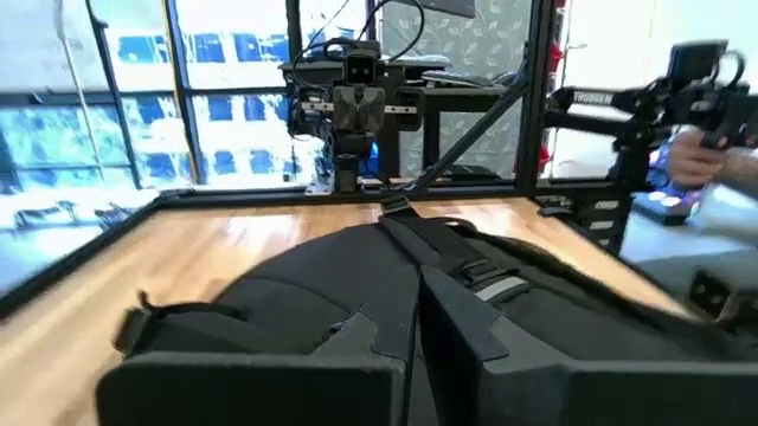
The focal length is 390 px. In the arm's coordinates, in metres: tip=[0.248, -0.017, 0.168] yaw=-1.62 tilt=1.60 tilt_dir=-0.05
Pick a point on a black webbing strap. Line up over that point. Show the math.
Black webbing strap: pixel (464, 262)
Where the gripper would land: below the picture
Gap right in the picture ≈ 0.057 m
Gap up in the picture ≈ 0.206 m
Picture right, in the arm's axes = (cos(yaw), sin(yaw)) = (cos(-1.62), sin(-1.62)) = (-0.049, -0.999)
Picture up, in the arm's axes = (-sin(yaw), cos(yaw)) = (0.999, -0.049)
Move = gap right × picture right + gap up × picture up = 0.057 × (-0.049, -0.999) + 0.206 × (0.999, -0.049) = (0.203, -0.067) m
Target = tip + move = (0.248, -0.017) + (0.203, -0.067) = (0.451, -0.084) m
Distance to move = √(0.203² + (-0.067)²) = 0.214 m
Lined up to begin with (within 0.02 m)? 0.214 ≥ 0.02, so no
